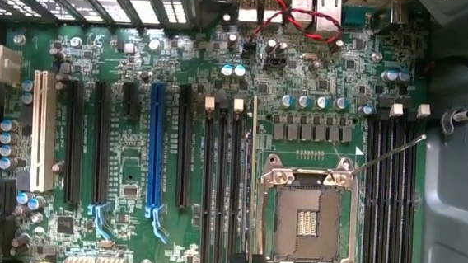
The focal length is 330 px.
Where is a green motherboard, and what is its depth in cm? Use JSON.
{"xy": [190, 65], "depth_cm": 24.6}
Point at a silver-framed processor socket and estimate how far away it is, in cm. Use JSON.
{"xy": [304, 222], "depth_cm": 24.8}
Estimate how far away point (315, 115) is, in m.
0.248
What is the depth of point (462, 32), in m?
0.211
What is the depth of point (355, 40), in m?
0.248
